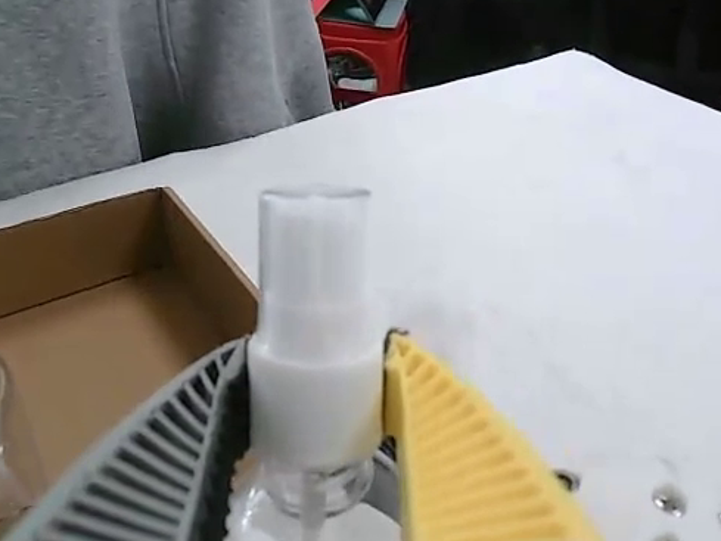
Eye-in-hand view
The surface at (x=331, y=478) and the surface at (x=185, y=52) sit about 16.5 inches from each other.
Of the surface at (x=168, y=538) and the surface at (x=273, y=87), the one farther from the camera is the surface at (x=273, y=87).
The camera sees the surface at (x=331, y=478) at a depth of 4.7 inches.
